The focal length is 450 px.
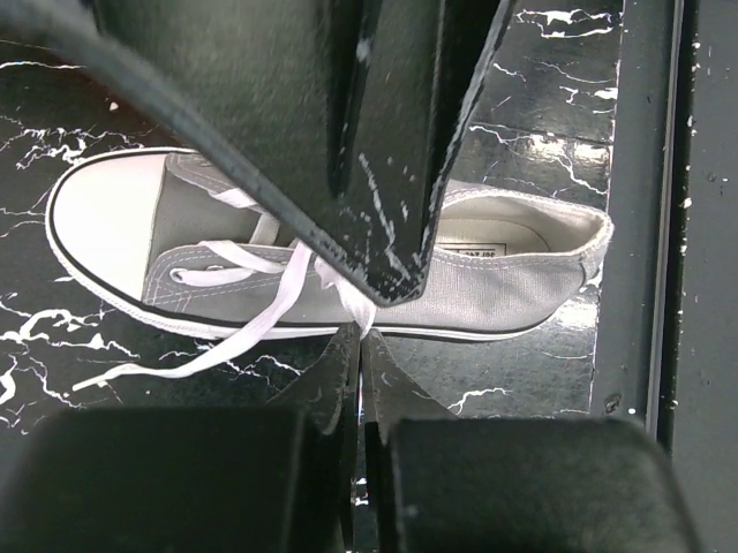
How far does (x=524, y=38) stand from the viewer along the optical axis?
0.879ft

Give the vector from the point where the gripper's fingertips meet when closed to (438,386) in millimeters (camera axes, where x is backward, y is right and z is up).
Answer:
(-88, 38, -36)

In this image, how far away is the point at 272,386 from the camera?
235mm

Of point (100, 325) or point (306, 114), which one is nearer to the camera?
point (306, 114)

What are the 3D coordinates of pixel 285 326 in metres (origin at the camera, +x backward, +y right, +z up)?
(-0.214, -0.040, -0.022)

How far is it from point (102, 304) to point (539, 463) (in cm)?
25.9

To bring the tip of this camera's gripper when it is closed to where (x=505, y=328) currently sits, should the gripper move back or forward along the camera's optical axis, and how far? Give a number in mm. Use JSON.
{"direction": "forward", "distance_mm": 61}

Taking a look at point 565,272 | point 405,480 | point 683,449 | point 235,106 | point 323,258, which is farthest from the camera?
point 683,449

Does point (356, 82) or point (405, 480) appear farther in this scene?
point (356, 82)

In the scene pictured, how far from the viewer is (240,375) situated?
0.236 m

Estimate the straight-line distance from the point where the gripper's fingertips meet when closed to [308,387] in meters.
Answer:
0.058

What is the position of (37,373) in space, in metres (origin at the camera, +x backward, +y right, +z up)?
(-0.233, -0.175, -0.049)

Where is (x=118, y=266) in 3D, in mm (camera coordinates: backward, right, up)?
(-203, -115, 6)

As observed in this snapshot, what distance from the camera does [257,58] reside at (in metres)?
0.060

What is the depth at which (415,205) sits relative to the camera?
0.088m

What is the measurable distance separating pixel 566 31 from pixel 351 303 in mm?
243

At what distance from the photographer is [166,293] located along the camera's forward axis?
205 mm

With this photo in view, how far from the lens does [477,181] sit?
254mm

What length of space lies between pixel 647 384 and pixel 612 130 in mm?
146

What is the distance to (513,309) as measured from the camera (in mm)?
202

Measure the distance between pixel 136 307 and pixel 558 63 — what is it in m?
0.270

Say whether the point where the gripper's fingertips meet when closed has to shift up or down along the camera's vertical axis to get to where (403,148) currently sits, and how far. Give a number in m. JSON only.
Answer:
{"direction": "up", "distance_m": 0.043}

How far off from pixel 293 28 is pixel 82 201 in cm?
18.6

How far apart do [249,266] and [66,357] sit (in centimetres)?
12.6

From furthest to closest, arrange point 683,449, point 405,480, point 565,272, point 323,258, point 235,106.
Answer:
point 683,449, point 565,272, point 323,258, point 235,106, point 405,480

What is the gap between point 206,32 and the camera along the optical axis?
5.5cm

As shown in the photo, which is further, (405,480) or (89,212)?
(89,212)
